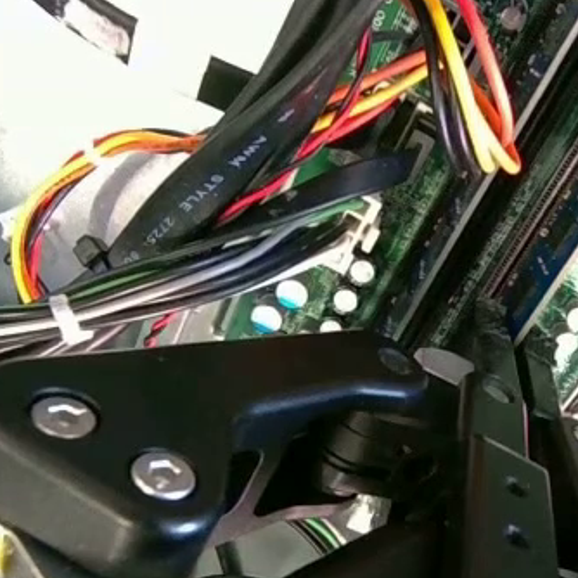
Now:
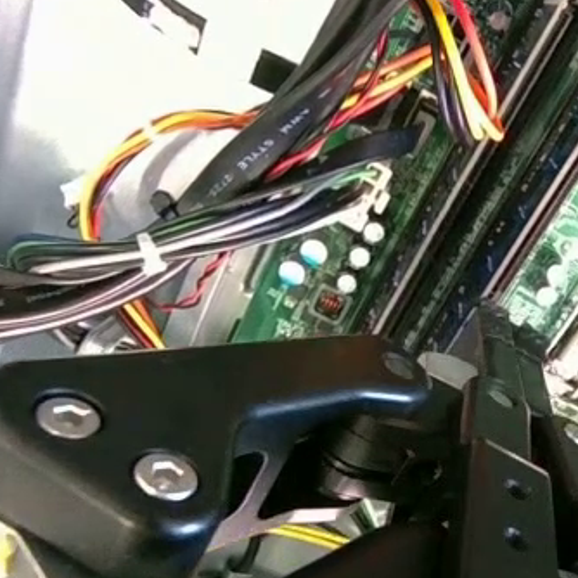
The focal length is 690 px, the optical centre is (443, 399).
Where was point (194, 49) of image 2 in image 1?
[123, 57]
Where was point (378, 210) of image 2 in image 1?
[366, 247]
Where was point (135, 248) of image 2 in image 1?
[49, 315]
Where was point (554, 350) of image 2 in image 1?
[574, 402]
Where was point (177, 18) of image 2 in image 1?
[99, 17]
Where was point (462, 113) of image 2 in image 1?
[467, 136]
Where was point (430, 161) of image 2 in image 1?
[428, 187]
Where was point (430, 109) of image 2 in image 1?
[427, 128]
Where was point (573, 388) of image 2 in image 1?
out of view
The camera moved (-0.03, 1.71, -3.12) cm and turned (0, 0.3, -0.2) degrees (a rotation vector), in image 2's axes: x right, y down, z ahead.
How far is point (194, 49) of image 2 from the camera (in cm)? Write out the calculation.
Match in image 1: (123, 57)
Lens distortion: small
With the camera's turn undone = (123, 57) rotated by (0, -0.3, 0.2) degrees = (120, 55)
Parallax in x = 120 - 194 = -74 px
Pixels from centre = 120 - 443 = -323 px
Depth = (focal length * move right - pixels from centre * move ahead) / parallax = (690 * (-0.03) - (-323) * (-3.12)) / (-74) = (-20.7 - 1007.76) / (-74) = -1028.46 / (-74) = 13.9 cm
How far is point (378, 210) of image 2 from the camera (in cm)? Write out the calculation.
Match in image 1: (366, 247)
Lens distortion: small
With the camera's turn undone = (366, 247) rotated by (0, -0.3, 0.2) degrees = (363, 247)
Parallax in y = 247 - 210 = 37 px
Pixels from centre = 247 - 399 = -152 px
Depth = (focal length * move down - pixels from centre * move ahead) / parallax = (690 * 1.71 - (-152) * (-3.12)) / 37 = (1179.9 - 474.24) / 37 = 705.66 / 37 = 19.1 cm
